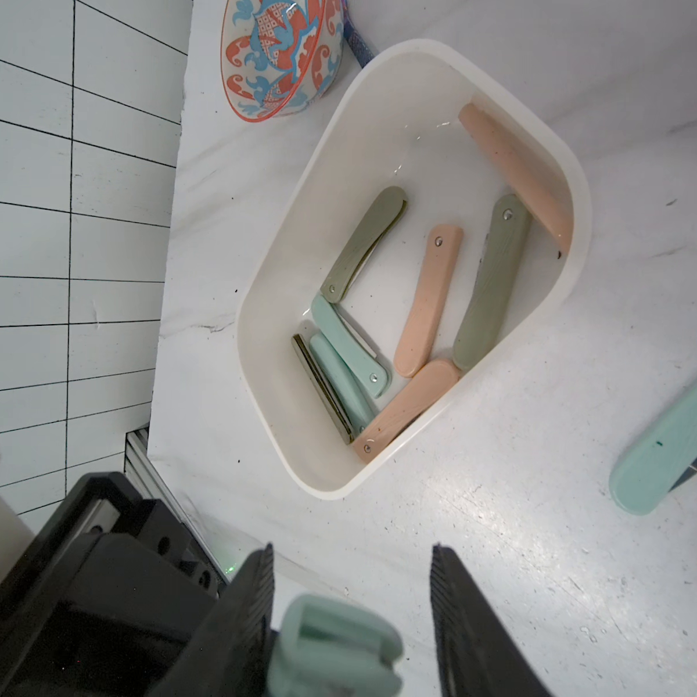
Suppose you drive the end effector forward by 7.4 centimeters. Would you still come up short of the box at (x=412, y=51)? -> Yes
In the gripper's camera frame: up or down to point at the box at (x=412, y=51)? Use a full sentence. -> To face the box at (x=412, y=51) head-on, the arm should shift in its camera frame up.
Check whether the box at (x=412, y=51) lies right of the TCP. -> Yes
